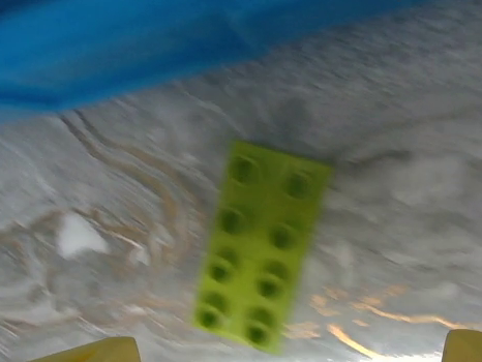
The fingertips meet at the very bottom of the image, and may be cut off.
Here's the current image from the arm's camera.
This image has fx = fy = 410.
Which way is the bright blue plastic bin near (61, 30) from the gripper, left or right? Hmm, left.
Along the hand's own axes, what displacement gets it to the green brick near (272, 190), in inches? The gripper should go 0.2 in left, 0.9 in up and 1.7 in forward.
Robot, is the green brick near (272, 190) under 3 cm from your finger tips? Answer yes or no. No.
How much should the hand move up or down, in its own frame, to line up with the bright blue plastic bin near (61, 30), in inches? Move 2.7 in up.
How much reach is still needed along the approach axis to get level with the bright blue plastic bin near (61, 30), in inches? 1.1 in.
